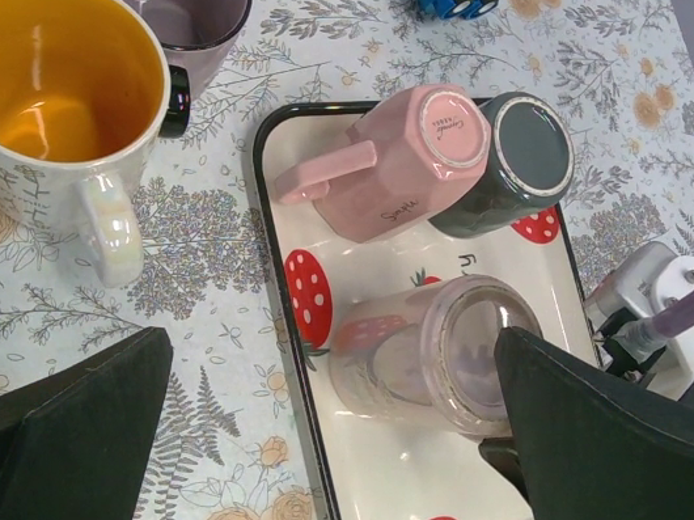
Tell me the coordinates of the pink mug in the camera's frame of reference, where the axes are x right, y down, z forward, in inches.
(0.9, -1.8, 13.0)
